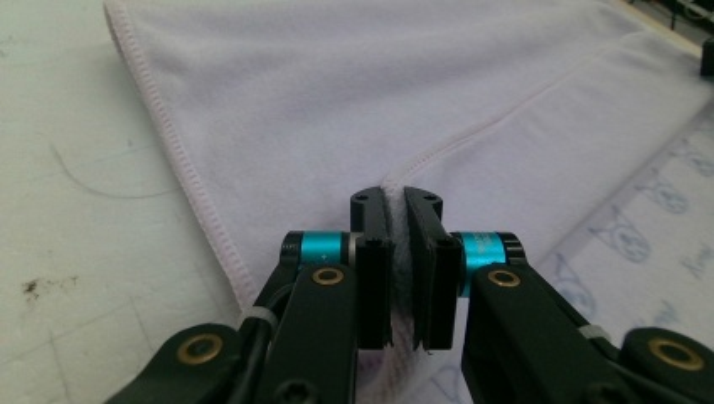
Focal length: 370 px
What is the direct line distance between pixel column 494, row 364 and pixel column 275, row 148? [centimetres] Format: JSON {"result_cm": 10.6}
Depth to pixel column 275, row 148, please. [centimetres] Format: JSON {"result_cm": 14.1}
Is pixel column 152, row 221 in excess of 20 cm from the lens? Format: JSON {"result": false}
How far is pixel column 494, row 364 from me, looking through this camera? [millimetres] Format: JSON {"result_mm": 68}
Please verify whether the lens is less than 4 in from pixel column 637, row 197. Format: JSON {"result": false}
